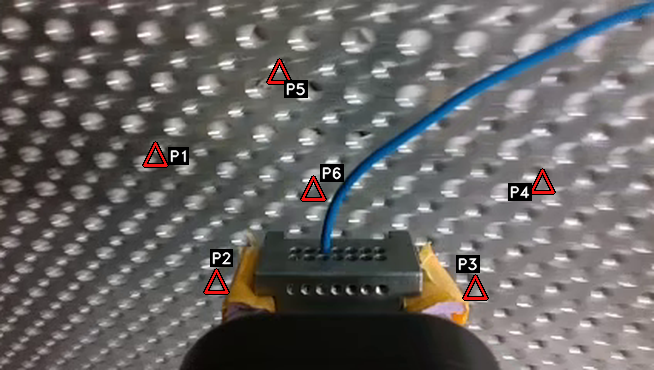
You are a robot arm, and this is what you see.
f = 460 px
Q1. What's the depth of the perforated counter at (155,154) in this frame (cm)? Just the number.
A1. 21.5

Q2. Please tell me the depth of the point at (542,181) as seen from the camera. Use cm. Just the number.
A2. 18.9

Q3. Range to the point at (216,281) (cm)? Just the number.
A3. 25.6

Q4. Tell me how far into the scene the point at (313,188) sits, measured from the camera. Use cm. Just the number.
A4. 21.0

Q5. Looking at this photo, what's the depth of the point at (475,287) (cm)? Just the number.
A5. 22.6

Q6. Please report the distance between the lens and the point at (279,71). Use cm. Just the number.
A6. 18.2

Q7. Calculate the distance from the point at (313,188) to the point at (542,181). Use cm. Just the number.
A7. 9.6

